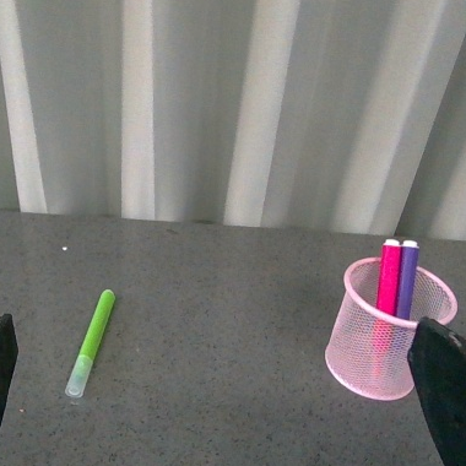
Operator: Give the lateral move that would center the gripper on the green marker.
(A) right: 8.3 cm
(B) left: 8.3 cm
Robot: (B)
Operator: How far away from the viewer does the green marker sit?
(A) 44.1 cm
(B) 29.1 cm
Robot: (A)
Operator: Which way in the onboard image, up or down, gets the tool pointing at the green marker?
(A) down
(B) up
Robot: (A)
